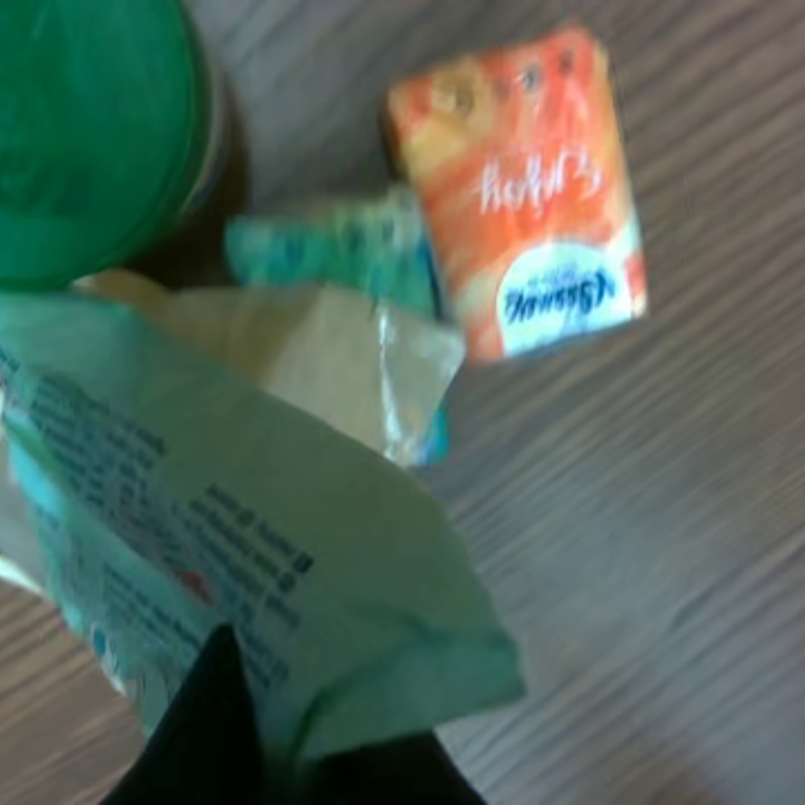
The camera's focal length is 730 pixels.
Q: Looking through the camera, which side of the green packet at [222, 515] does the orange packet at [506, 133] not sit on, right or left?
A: left
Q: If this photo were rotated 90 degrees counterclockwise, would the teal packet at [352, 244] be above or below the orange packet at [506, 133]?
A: below
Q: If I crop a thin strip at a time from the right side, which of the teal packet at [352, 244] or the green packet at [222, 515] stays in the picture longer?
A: the green packet
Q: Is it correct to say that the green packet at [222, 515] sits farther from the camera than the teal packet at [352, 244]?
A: no
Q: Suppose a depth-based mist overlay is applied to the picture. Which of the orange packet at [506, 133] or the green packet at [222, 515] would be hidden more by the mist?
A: the orange packet
